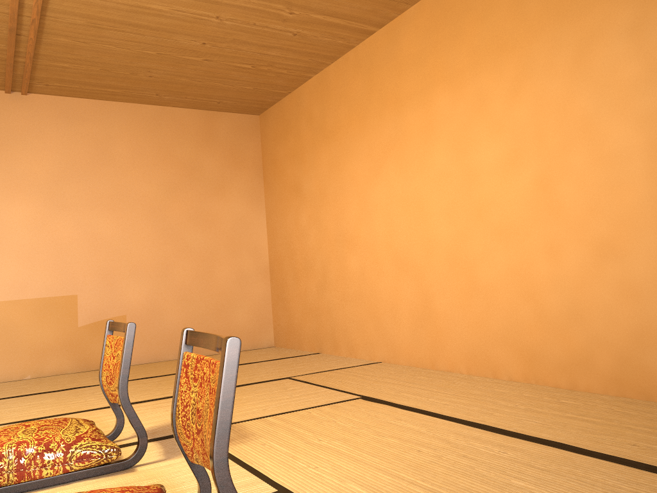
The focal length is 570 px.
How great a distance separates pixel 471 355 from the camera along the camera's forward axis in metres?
3.56

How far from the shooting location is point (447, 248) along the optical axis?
12.2ft

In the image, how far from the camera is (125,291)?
5.33 meters

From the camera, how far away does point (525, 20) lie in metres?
3.11

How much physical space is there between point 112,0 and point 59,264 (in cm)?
248

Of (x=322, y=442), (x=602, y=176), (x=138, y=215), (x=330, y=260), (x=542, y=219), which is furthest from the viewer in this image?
(x=138, y=215)

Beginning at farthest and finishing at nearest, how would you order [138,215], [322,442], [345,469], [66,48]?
[138,215]
[66,48]
[322,442]
[345,469]

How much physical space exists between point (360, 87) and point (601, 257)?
2.44m

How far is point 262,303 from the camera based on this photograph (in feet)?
19.8

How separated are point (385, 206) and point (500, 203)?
44.2 inches

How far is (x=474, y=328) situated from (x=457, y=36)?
1.83 meters

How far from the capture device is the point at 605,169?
2.75 m

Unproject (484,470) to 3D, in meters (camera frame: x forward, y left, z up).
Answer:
(1.85, -0.51, -0.69)

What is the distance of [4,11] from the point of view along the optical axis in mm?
3603

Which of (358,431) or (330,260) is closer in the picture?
(358,431)

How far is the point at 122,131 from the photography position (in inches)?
214

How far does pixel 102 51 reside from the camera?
4298 millimetres

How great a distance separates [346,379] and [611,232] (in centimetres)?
185

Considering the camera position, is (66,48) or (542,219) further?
(66,48)

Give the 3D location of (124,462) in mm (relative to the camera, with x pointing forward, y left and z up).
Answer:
(2123, 762, -763)

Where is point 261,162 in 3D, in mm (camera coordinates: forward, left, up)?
(6146, 724, 1027)

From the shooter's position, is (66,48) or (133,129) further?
(133,129)

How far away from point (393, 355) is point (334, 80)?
7.69ft
